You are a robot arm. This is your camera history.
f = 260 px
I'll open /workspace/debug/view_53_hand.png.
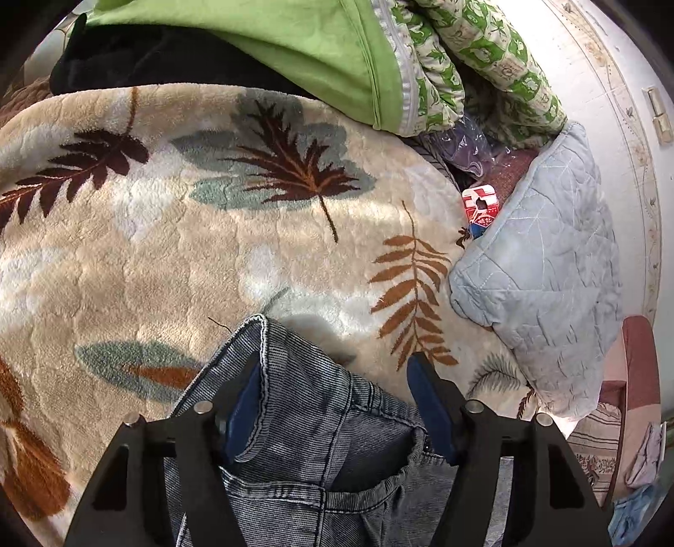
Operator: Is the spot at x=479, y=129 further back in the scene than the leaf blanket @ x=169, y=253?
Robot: Yes
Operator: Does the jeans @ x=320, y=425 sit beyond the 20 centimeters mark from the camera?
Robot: No
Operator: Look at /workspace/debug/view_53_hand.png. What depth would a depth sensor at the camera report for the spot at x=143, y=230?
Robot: 11.5 centimeters
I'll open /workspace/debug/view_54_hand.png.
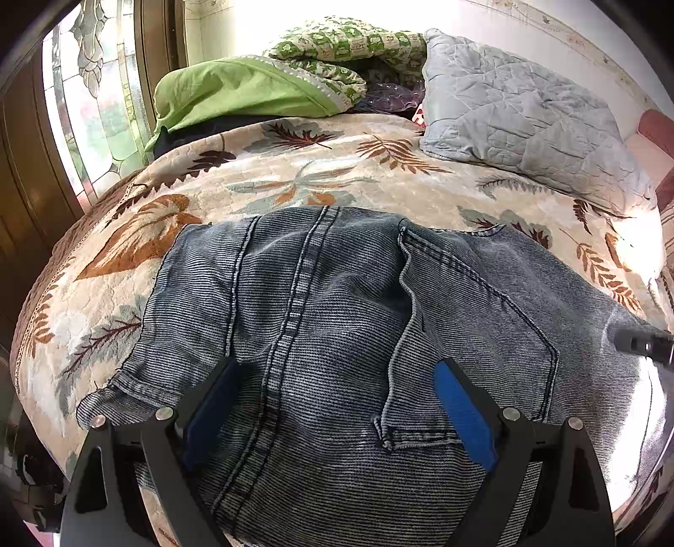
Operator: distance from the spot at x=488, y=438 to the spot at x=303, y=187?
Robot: 28.5 centimeters
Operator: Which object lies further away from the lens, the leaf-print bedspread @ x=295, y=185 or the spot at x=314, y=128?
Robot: The spot at x=314, y=128
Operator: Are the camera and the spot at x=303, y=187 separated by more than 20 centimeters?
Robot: Yes
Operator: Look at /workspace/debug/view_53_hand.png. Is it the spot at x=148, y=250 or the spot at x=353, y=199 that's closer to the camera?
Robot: The spot at x=148, y=250
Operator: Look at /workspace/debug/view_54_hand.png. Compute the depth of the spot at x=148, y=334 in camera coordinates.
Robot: 11.0 centimeters
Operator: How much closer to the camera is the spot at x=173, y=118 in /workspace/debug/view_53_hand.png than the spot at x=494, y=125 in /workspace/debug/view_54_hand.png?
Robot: 20.6 centimeters
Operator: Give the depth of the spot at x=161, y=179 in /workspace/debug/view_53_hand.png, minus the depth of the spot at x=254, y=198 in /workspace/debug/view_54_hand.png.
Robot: -13.6 centimeters
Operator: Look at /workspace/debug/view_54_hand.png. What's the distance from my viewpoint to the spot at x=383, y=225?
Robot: 15.0 centimeters
